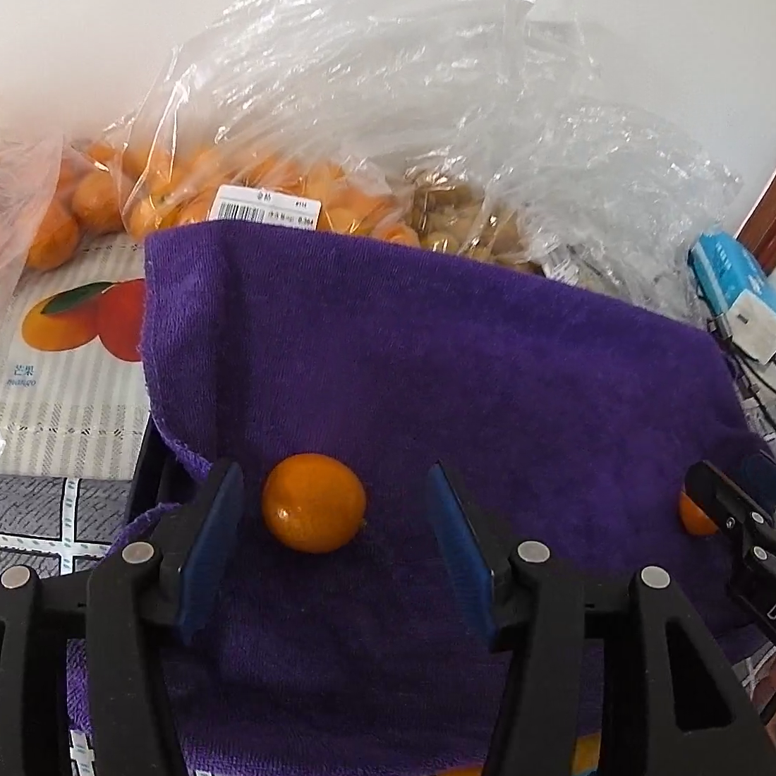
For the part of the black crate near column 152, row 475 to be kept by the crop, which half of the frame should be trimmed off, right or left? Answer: right
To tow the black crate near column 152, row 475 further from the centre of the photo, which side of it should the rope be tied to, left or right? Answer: left
